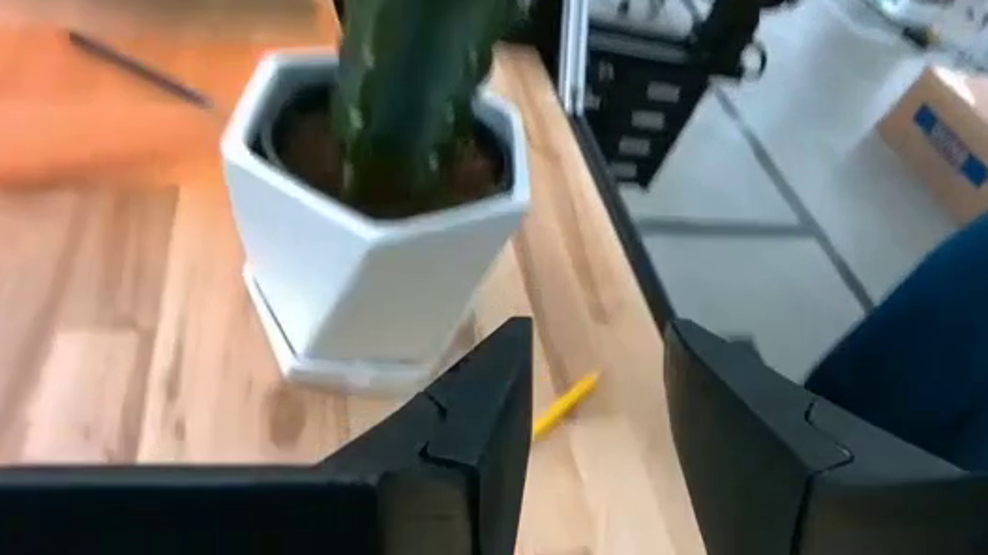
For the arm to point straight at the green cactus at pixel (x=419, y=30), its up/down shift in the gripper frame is 5.3 centimeters up.
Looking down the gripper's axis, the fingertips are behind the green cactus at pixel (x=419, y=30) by 14.0 centimeters.
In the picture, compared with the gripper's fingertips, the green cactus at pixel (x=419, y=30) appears higher.
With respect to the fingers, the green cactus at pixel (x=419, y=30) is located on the left.
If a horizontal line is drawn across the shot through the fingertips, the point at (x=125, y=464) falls below it.
